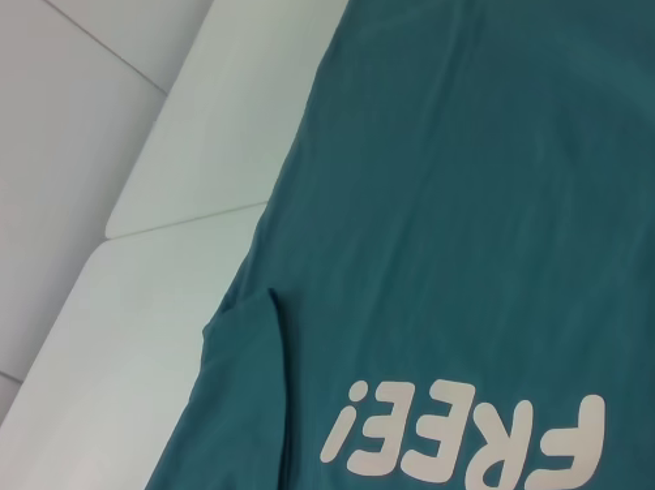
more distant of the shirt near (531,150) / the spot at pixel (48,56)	The spot at pixel (48,56)
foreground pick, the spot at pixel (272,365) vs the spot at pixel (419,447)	The spot at pixel (419,447)
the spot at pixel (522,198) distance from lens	454 mm
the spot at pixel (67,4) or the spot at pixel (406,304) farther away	The spot at pixel (67,4)
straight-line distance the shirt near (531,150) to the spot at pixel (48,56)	659 mm
